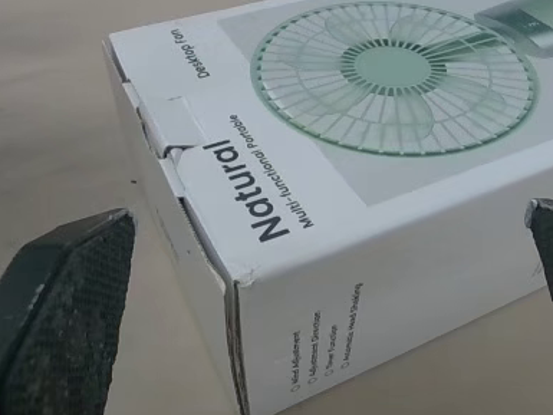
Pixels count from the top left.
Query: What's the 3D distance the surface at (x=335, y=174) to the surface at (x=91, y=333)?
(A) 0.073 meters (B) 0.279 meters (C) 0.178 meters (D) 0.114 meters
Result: D
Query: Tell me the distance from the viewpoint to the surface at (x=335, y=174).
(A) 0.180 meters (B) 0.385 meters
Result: A
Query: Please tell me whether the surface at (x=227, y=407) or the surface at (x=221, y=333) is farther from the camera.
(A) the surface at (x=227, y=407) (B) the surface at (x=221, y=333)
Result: A
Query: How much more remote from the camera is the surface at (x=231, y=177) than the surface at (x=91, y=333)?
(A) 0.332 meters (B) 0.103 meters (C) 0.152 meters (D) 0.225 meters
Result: B
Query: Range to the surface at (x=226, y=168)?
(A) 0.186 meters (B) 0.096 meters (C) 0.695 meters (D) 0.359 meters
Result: A
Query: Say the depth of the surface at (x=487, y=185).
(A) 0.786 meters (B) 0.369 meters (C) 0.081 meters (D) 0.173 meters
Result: D
